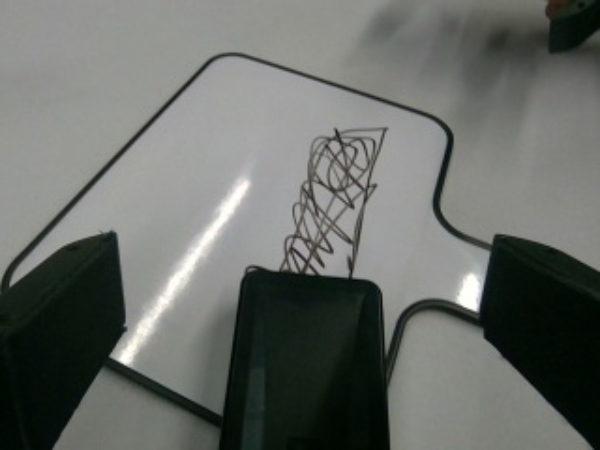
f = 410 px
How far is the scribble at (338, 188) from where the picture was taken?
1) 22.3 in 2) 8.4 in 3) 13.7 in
2
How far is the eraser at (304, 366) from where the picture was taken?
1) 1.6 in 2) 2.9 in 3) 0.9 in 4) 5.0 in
4
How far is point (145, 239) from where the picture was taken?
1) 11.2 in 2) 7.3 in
2
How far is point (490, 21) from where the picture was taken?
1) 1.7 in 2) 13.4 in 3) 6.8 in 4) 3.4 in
2
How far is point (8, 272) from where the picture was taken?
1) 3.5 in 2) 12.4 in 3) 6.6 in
3
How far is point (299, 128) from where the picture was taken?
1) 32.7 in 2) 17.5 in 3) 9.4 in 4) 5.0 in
3
